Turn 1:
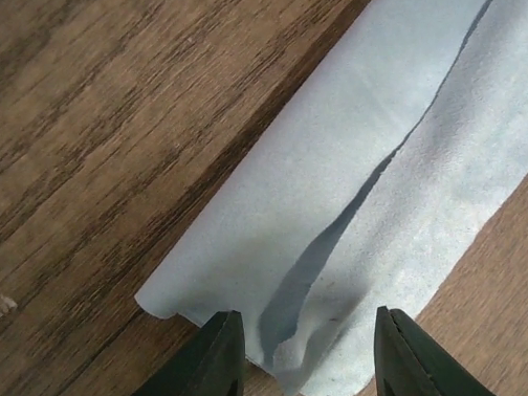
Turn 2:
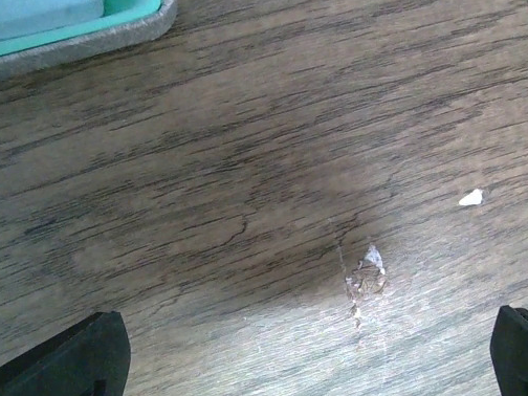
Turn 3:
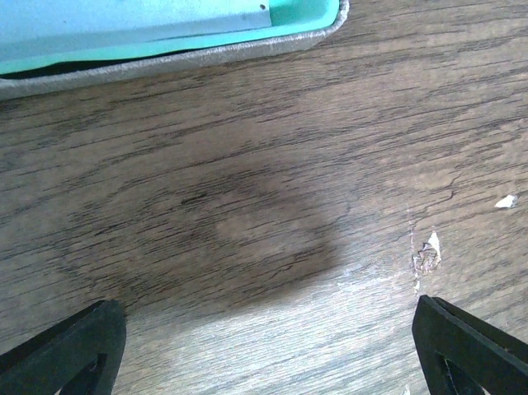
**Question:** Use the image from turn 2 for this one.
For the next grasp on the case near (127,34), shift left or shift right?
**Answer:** Left.

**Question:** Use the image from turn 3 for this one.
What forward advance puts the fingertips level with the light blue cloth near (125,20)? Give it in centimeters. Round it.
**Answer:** 3cm.

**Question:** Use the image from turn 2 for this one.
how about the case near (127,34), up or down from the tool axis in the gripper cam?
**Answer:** Up.

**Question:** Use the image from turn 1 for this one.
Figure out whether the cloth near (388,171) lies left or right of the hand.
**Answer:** Right.

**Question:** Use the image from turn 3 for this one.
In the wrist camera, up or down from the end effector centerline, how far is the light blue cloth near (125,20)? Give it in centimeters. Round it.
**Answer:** Up by 8cm.

